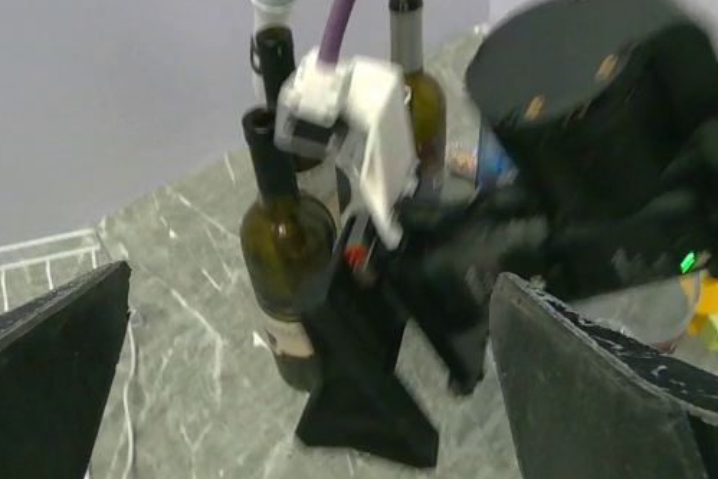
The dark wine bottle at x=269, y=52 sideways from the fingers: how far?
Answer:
left 4.7 centimetres
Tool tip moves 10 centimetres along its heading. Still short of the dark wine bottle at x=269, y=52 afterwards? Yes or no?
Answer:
yes
